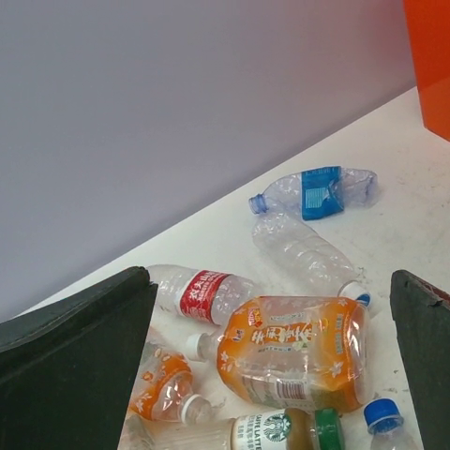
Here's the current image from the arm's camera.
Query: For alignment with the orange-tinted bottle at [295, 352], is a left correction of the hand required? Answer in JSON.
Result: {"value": false}
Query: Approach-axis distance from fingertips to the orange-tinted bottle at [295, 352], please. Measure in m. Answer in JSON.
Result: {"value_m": 0.073}
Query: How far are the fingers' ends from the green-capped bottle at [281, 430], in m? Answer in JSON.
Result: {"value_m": 0.247}
